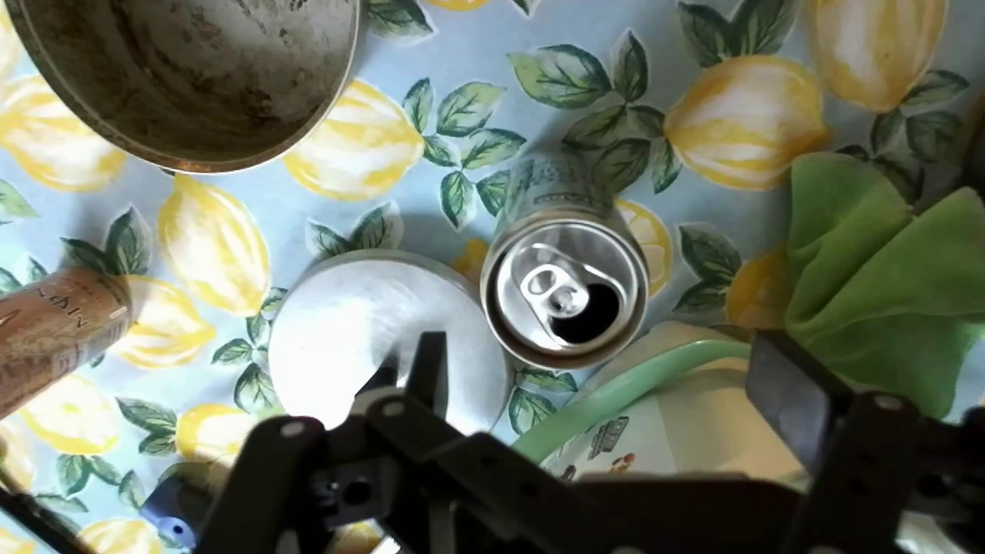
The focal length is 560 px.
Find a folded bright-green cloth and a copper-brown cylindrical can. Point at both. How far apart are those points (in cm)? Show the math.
Folded bright-green cloth: pixel (877, 285), depth ≈ 28.5 cm
Copper-brown cylindrical can: pixel (57, 335), depth ≈ 31.3 cm
Difference across the image ≈ 43.7 cm
Depth difference = 31.3 - 28.5 = 2.8 cm
Distance = √(difference across the image² + depth difference²) = √(43.7² + 2.8²) = 43.8 cm
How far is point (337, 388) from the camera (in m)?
0.357
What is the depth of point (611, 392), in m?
0.279
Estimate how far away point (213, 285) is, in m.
0.362
